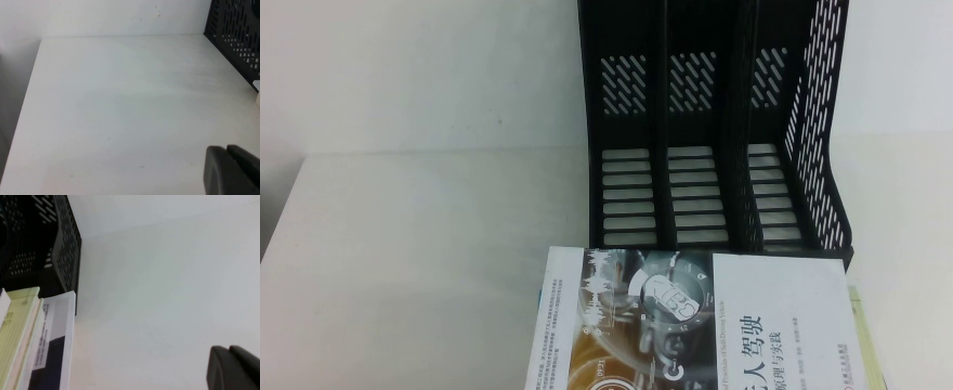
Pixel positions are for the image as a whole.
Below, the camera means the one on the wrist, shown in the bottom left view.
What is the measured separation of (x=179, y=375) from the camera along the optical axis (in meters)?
0.280

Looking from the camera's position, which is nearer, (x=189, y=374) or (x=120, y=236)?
(x=189, y=374)

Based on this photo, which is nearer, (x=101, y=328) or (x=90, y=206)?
(x=101, y=328)

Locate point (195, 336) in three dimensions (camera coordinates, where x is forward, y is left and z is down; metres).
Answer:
(0.317, -0.085, 0.049)

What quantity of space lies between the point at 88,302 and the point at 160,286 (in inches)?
4.66

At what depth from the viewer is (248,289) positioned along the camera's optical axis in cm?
36.2

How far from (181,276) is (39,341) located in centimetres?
24.2

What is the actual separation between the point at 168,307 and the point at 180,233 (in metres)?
0.217

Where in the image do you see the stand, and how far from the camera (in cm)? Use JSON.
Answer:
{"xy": [65, 256], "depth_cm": 39.3}

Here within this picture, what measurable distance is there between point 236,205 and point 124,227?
257mm

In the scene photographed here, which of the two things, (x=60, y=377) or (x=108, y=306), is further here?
(x=108, y=306)

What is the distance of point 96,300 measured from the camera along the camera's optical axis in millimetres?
398

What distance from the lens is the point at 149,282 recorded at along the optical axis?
0.412m

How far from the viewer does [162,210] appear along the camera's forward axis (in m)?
0.550

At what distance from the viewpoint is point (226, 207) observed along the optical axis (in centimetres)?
56.0

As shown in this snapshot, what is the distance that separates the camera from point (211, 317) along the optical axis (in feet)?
1.101

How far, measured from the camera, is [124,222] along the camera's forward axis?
0.557 m

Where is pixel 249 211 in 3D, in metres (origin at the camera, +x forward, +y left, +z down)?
(0.531, -0.257, -0.185)
